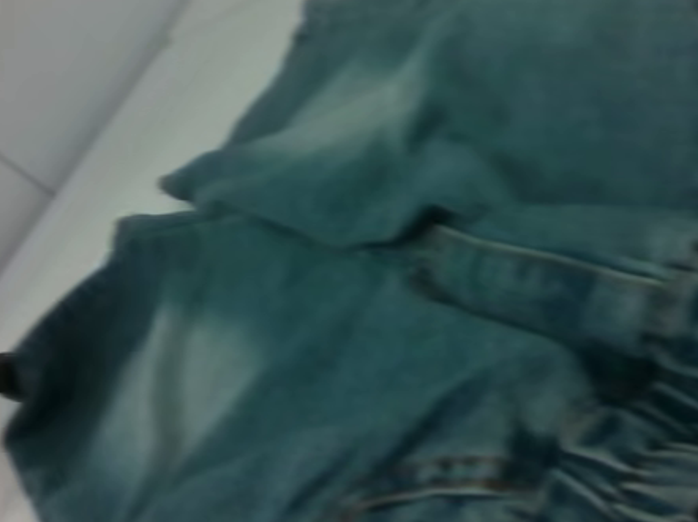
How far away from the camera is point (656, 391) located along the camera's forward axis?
0.842 ft

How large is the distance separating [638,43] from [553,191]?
0.183ft

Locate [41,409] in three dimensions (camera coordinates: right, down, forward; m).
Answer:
(-0.188, 0.091, 0.585)

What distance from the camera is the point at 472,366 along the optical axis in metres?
0.307

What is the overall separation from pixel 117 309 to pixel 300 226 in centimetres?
19.2

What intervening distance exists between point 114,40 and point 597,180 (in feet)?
2.567

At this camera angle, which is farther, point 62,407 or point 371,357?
point 62,407

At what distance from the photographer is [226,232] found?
1.737ft

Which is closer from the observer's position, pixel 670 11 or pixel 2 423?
pixel 670 11

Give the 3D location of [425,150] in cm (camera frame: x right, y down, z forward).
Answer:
(3.2, -4.6, 39.5)

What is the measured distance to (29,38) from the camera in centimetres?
94.3

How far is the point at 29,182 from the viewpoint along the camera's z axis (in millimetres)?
949

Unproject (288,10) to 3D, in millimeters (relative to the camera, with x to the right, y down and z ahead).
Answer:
(-48, -198, 747)

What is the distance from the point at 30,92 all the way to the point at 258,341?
2.015ft

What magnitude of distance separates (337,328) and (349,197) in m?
0.069

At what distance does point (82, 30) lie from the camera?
38.36 inches

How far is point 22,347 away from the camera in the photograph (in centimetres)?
58.7

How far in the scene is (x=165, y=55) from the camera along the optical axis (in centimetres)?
96.7

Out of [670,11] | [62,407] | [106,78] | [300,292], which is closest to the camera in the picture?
[670,11]

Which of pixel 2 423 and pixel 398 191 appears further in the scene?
pixel 2 423

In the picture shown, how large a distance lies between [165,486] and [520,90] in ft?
0.732

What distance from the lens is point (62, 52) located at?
3.160 feet

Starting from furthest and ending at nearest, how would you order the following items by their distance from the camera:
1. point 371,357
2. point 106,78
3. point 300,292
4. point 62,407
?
1. point 106,78
2. point 62,407
3. point 300,292
4. point 371,357
